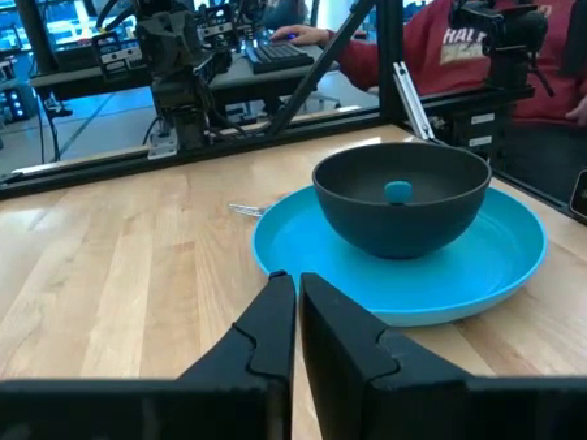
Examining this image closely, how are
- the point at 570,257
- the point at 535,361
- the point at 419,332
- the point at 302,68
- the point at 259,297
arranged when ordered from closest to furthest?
the point at 259,297 → the point at 535,361 → the point at 419,332 → the point at 570,257 → the point at 302,68

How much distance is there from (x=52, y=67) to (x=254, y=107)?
1.785 ft

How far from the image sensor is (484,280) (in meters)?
0.353

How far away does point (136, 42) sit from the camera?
0.518 meters

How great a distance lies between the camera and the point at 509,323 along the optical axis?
0.313 meters

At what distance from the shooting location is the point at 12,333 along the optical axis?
359 mm

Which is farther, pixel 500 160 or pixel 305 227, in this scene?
pixel 500 160

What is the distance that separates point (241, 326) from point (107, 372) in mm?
285

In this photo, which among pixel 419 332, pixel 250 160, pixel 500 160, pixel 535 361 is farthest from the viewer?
pixel 500 160

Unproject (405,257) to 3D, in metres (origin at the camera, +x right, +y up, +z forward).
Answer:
(0.093, -0.031, 0.362)

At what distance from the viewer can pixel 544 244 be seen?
34.2 centimetres

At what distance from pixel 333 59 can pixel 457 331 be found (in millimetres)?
537

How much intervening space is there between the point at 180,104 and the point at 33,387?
70.0cm

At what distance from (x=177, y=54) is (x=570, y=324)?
48.0 cm

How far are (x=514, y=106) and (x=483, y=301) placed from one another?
0.661 m

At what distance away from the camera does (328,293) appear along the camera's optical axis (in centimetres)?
9.3

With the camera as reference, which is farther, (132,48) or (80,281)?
(132,48)

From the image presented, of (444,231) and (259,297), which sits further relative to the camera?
(444,231)

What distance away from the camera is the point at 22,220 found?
0.589 m

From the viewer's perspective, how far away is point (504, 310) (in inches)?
12.82

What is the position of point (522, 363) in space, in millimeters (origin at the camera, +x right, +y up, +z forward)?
(146, -92, 280)

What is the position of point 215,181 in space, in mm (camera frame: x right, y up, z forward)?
(-120, 58, 634)

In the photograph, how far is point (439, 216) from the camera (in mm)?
318
